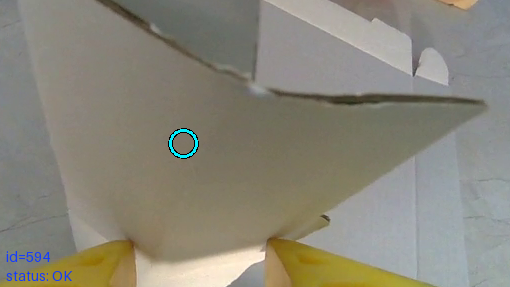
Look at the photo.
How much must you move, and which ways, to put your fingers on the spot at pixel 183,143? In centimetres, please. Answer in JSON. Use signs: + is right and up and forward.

{"right_cm": -0.3, "up_cm": 4.2, "forward_cm": -1.7}

